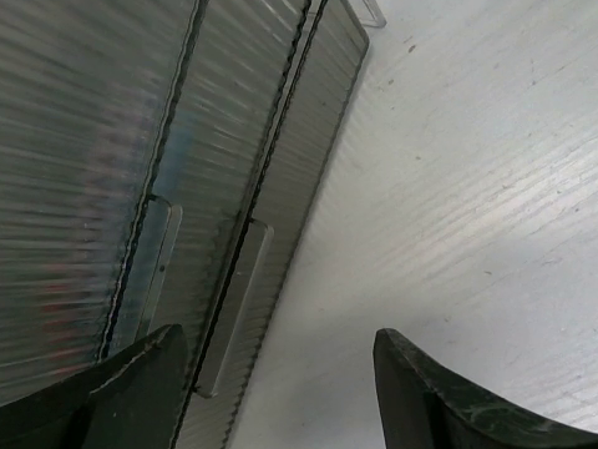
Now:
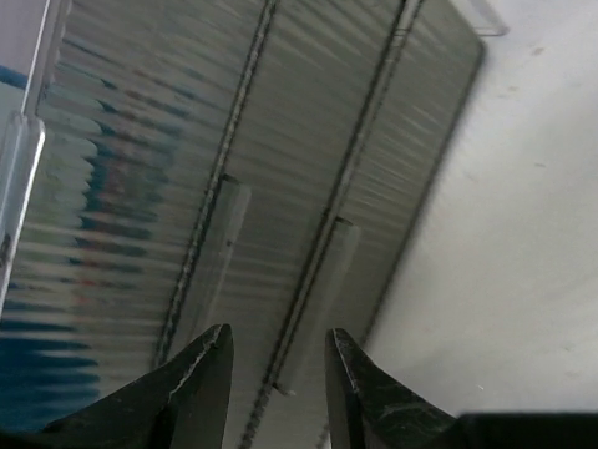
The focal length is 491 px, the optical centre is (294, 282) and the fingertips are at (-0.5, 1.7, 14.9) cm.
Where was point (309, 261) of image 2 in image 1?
[224, 264]
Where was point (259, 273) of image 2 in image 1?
[184, 283]
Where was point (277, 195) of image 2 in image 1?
[198, 203]
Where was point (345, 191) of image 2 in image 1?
[255, 192]
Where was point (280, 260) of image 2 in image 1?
[201, 267]
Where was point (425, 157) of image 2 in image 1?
[319, 148]
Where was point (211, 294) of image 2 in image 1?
[142, 312]
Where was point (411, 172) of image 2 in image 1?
[308, 164]
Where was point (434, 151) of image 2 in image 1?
[326, 141]
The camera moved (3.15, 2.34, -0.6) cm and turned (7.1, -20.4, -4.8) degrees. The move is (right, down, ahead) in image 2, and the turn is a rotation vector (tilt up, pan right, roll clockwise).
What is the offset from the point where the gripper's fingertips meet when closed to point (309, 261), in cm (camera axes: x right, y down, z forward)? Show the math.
Same point in image 1: (224, 264)
Lens distortion: small
Without the rotation = (224, 264) rotated by (-7.1, 20.4, 4.8) degrees = (400, 327)
Shift in x = 400 - 309 = 91 px
Pixels from centre = 400 - 294 = 106 px
Depth = (focal length * move right - pixels from centre * move ahead) / shift = (491 * 3.15 - 106 * (-0.6)) / 91 = (1546.65 - (-63.6)) / 91 = 1610.25 / 91 = 17.7 cm
Right of the camera = (x - centre x) * depth / focal length = (309 - 294) * 17.7 / 491 = 0.5 cm
Down from the camera = (y - centre y) * depth / focal length = (261 - 282) * 17.7 / 491 = -0.8 cm
Offset = (right, down, depth) - fingertips = (0.5, -0.8, 17.7) - (-0.5, 1.7, 14.9) = (1.0, -2.5, 2.8) cm
Between the fingers? no
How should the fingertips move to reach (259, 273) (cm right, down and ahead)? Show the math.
Same point in image 1: (184, 283)
Lens distortion: small
Without the rotation = (184, 283) rotated by (-7.1, 20.4, 4.8) degrees = (359, 342)
Shift in x = 359 - 259 = 100 px
Pixels from centre = 359 - 294 = 65 px
Depth = (focal length * move right - pixels from centre * move ahead) / shift = (491 * 3.15 - 65 * (-0.6)) / 100 = (1546.65 - (-39)) / 100 = 1585.65 / 100 = 15.9 cm
Right of the camera = (x - centre x) * depth / focal length = (259 - 294) * 15.9 / 491 = -1.1 cm
Down from the camera = (y - centre y) * depth / focal length = (273 - 282) * 15.9 / 491 = -0.3 cm
Offset = (right, down, depth) - fingertips = (-1.1, -0.3, 15.9) - (-0.5, 1.7, 14.9) = (-0.6, -2.0, 1.0) cm
Between the fingers? no
